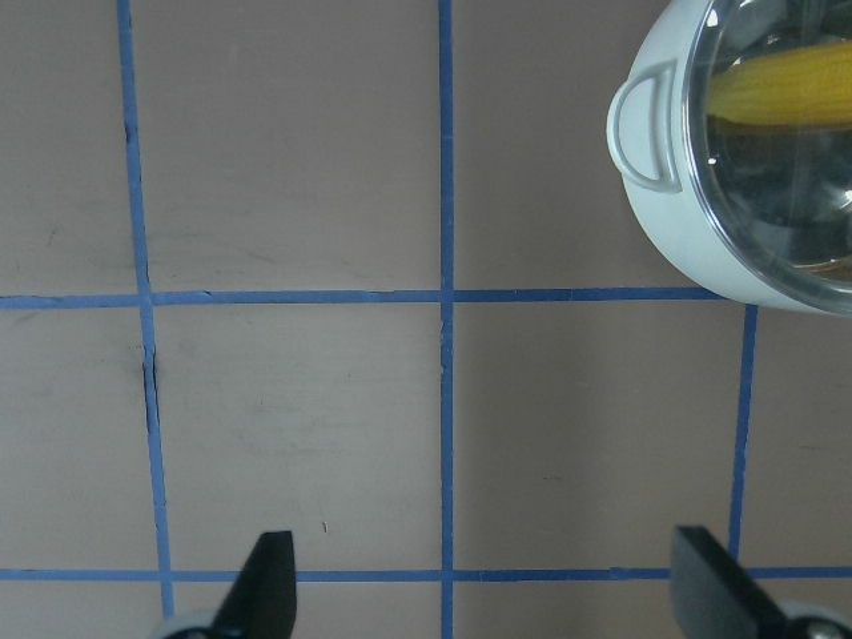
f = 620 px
the lid seen at 767,93 forward distance from tips along the gripper's axis ... 23.6 centimeters
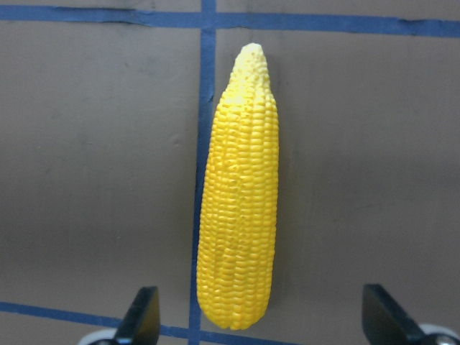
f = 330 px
the corn seen at 240,193 forward distance from tips along the gripper's axis ... 4.1 centimeters
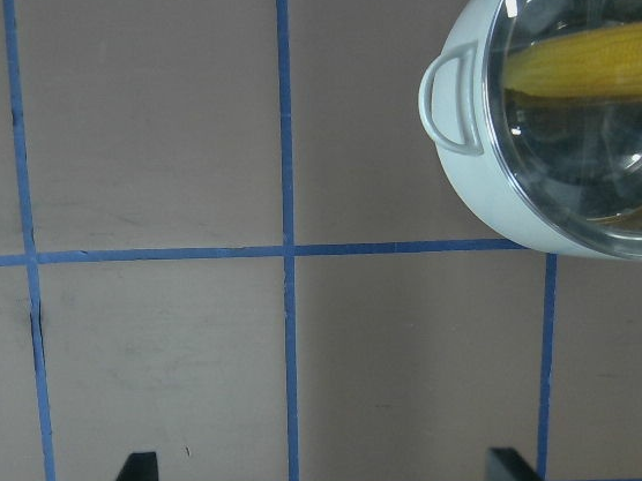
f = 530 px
the corn seen at 591,64 forward distance from tips along the gripper's axis ... 23.7 centimeters
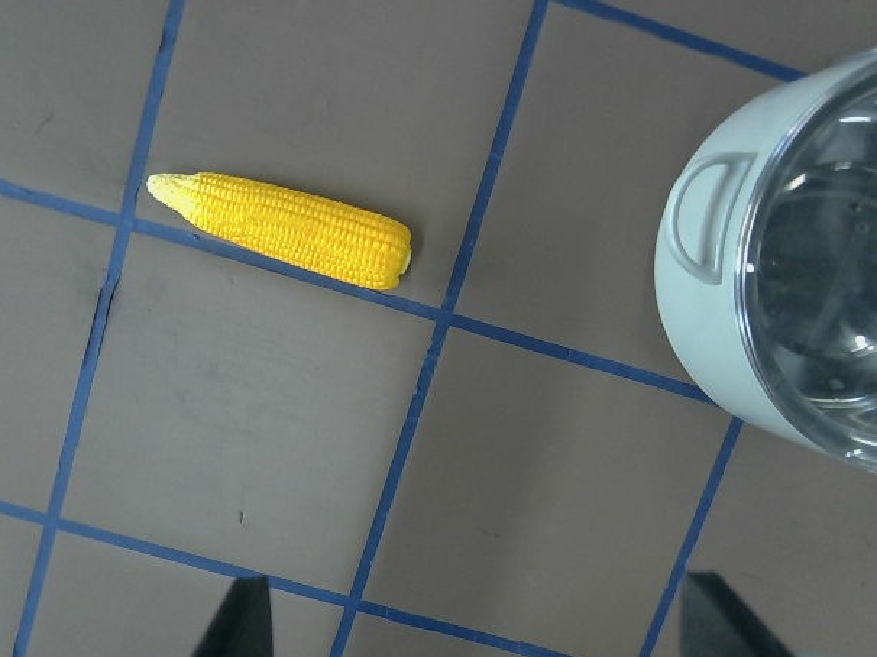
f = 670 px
the corn seen at 329,238 forward distance from tips along the gripper's axis ... 29.4 centimeters
